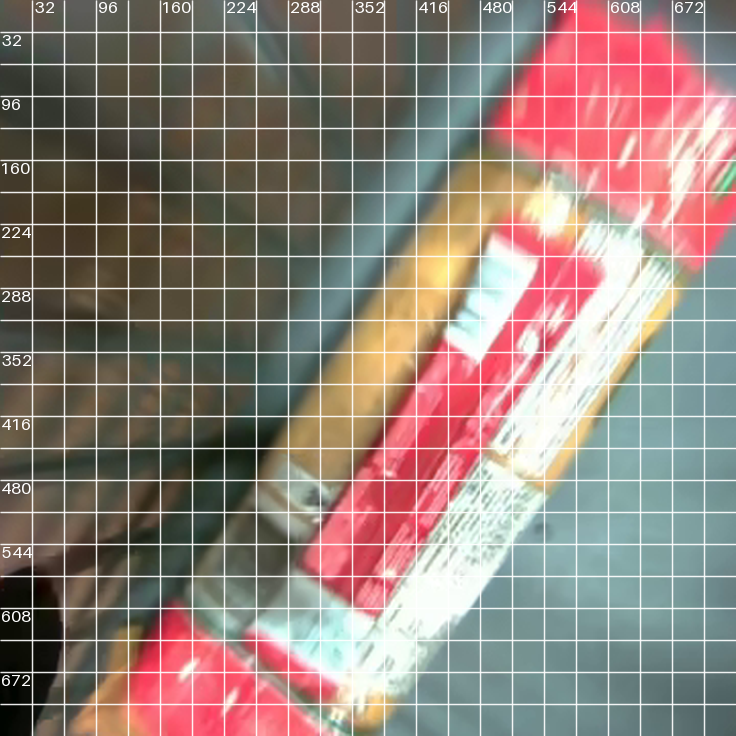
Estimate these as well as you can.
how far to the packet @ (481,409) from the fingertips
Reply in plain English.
The packet @ (481,409) lies roughly 10.8 cm from the fingertips.
